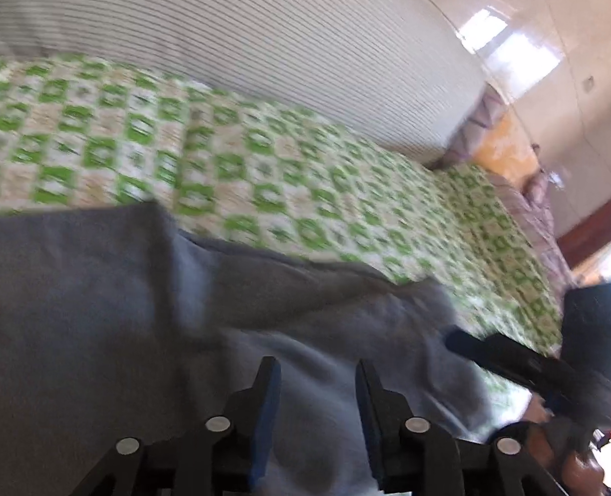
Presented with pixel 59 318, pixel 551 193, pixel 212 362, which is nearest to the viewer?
pixel 59 318

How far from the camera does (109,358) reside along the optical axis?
0.132 meters

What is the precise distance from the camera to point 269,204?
312 millimetres

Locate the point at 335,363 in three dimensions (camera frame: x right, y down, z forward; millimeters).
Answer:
(21, 81, 206)

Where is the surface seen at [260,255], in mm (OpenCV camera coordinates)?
(-36, 5, 244)

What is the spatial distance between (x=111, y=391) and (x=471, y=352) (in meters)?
0.219

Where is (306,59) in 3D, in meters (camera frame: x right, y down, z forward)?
(-0.002, -0.341, 0.480)

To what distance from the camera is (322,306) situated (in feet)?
0.790

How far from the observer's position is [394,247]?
0.391 meters

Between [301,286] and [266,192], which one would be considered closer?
[301,286]

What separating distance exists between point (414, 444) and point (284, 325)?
15.6cm

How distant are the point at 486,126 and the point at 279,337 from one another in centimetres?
89.2

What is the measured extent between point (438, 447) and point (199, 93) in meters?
0.428

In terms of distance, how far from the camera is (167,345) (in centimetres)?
16.0

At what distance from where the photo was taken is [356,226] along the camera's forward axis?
36.7 cm

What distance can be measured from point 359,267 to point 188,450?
24.9cm

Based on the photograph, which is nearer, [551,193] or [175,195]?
[175,195]

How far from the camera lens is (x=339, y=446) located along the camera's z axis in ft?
0.546

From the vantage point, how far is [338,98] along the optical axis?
22.53 inches

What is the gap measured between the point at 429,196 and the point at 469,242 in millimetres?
136

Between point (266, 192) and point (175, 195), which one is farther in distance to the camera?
point (266, 192)

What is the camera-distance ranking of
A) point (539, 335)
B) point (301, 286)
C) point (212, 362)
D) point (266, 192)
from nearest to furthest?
point (212, 362), point (301, 286), point (266, 192), point (539, 335)

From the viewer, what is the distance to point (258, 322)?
20.6 centimetres
